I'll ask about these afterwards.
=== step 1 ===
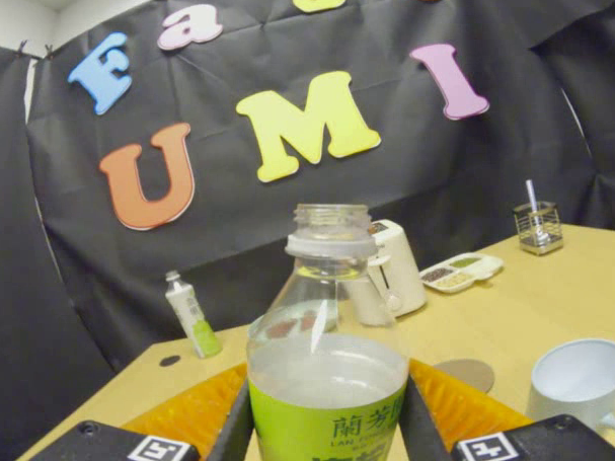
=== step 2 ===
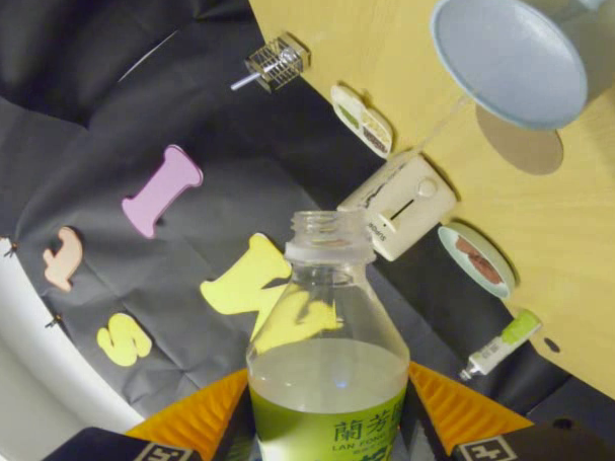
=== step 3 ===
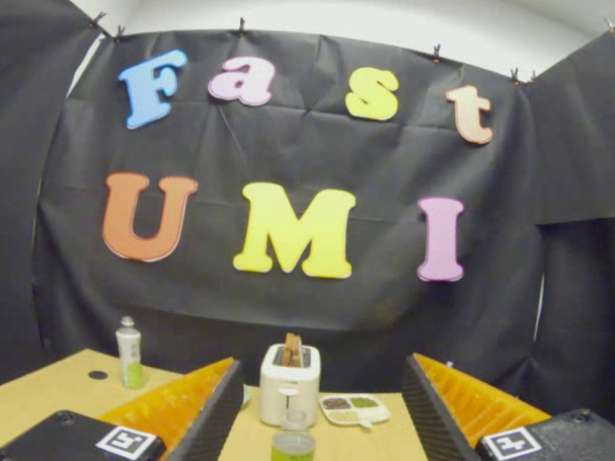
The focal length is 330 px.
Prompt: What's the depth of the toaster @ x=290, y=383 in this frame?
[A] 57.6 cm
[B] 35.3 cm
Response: A

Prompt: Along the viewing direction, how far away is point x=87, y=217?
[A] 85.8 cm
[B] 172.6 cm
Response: A

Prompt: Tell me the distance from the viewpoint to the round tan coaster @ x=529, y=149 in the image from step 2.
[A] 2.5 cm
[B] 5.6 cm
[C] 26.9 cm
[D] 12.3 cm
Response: C

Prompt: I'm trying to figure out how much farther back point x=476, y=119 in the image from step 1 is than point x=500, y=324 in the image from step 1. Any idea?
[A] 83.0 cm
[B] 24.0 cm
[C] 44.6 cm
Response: C

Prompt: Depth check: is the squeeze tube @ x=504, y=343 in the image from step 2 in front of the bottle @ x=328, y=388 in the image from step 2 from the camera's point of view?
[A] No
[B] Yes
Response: A

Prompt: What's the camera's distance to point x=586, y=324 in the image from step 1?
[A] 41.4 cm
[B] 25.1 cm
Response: B

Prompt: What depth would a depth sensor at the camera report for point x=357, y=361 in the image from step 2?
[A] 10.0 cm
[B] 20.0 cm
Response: A

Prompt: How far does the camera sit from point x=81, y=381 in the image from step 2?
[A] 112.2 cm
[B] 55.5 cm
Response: A

